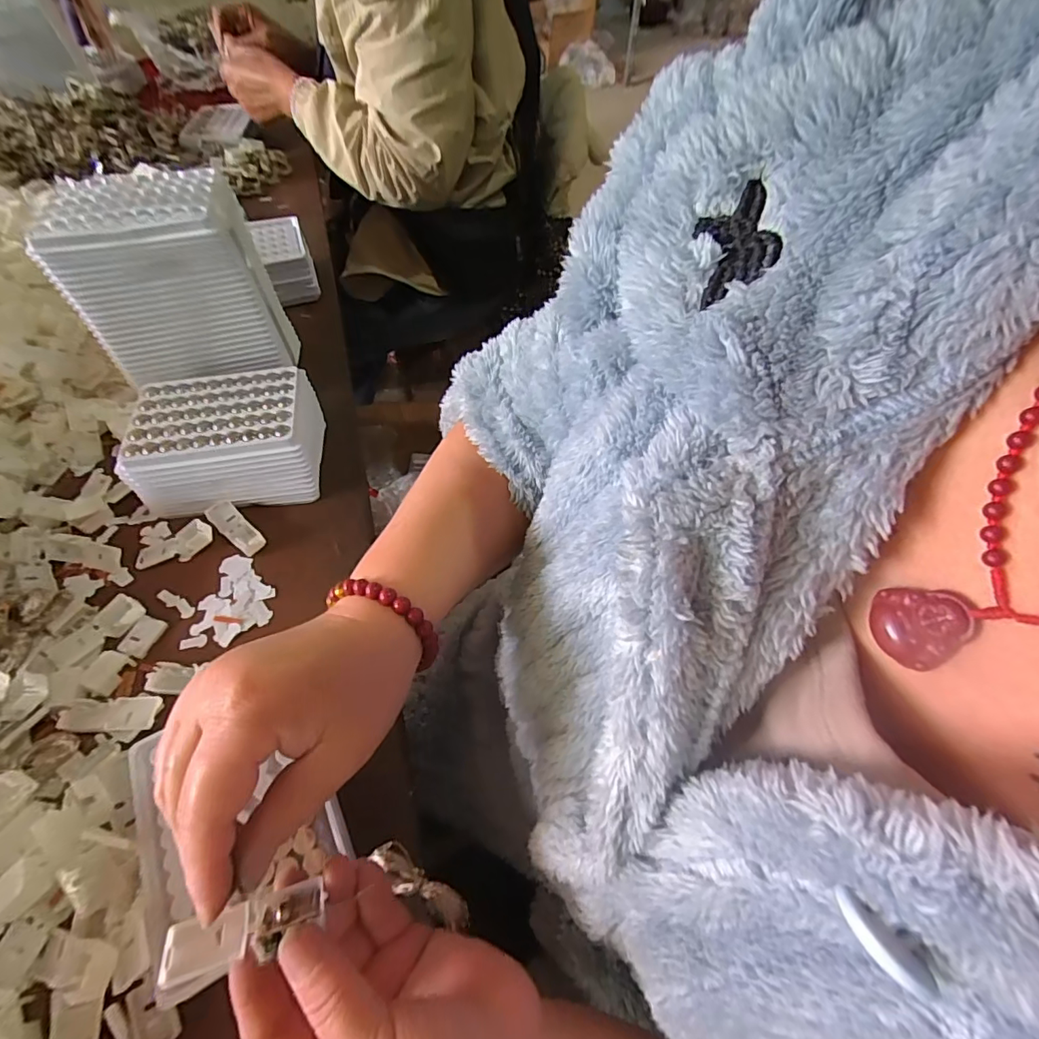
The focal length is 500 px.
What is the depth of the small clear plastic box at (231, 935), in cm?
19.2
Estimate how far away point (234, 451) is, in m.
0.38
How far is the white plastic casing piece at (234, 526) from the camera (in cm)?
39.2
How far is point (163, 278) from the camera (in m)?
0.38
